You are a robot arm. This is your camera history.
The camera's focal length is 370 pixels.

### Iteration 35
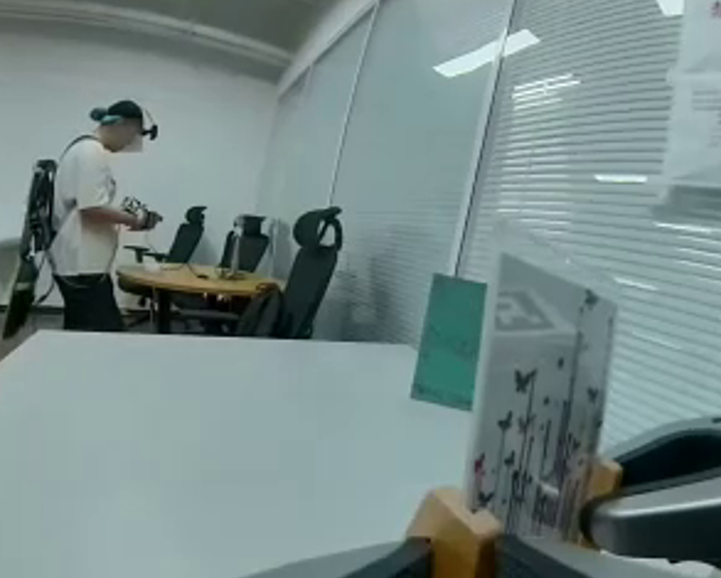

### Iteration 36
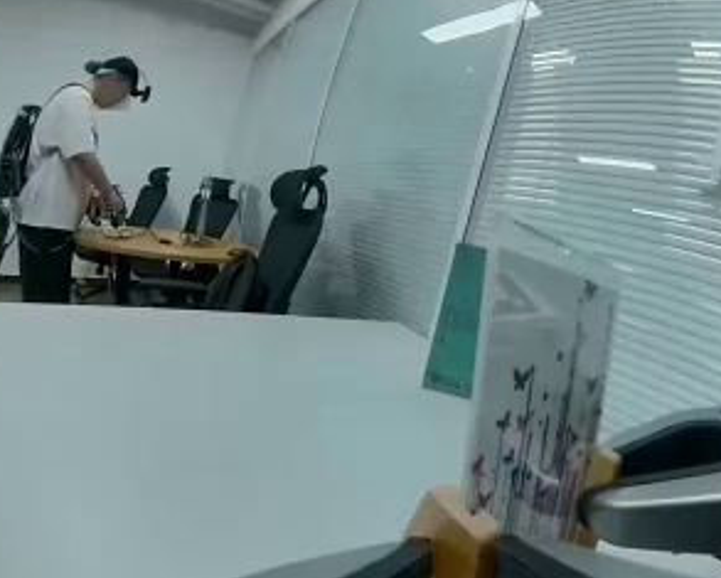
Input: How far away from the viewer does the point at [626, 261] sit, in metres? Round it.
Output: Roughly 0.58 m.
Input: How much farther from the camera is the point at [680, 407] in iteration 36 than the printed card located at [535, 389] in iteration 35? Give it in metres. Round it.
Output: 0.35 m.
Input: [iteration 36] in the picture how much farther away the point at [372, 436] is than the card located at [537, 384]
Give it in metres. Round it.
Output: Roughly 0.34 m.
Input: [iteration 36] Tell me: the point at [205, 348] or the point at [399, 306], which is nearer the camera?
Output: The point at [205, 348].
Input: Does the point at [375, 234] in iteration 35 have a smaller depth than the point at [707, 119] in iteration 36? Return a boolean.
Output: False
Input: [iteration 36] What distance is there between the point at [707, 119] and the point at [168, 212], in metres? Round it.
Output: Roughly 4.35 m.
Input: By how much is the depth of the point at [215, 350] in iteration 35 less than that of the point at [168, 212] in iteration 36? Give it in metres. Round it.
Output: 3.01 m.
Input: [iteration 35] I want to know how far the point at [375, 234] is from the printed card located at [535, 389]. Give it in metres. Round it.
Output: Roughly 1.51 m.
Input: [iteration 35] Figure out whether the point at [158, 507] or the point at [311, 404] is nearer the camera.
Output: The point at [158, 507].
